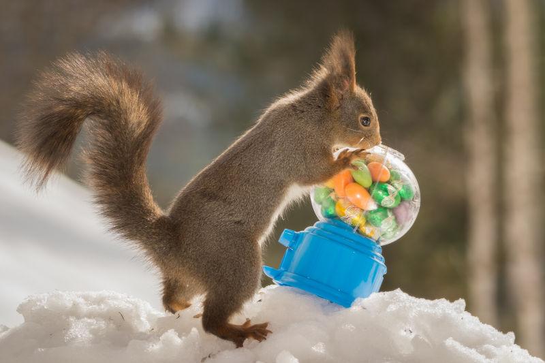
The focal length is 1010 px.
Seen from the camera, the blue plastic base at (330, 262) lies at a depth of 58.3 centimetres.
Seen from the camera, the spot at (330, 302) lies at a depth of 57.3 centimetres.
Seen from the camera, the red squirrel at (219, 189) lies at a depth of 58.1 centimetres.
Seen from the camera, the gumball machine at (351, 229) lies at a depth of 60.2 centimetres.
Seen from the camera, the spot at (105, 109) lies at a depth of 57.3 centimetres.
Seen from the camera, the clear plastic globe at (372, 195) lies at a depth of 60.7 centimetres.
